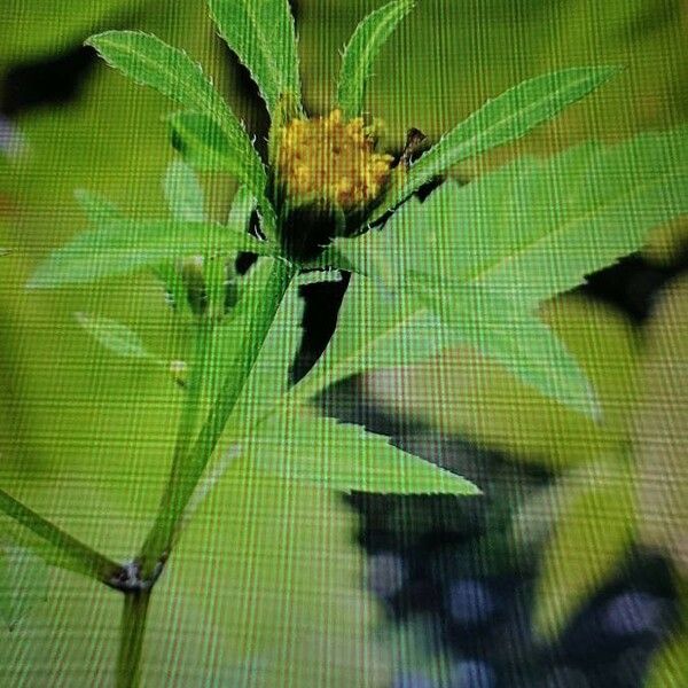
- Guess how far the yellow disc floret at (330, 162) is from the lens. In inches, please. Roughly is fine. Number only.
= 4
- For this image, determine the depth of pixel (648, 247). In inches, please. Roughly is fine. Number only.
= 4
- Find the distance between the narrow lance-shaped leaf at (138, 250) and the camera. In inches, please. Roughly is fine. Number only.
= 4
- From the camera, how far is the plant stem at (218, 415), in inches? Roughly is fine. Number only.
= 4
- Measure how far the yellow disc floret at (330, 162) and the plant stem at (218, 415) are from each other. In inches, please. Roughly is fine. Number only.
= 1
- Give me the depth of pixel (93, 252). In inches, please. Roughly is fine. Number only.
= 4
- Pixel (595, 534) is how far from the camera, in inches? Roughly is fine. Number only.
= 4
